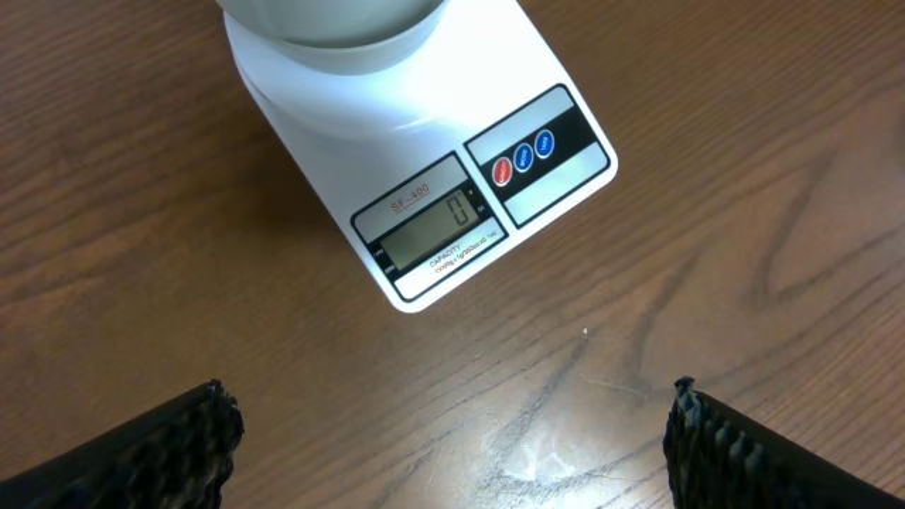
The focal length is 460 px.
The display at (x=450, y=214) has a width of 0.020 meters.
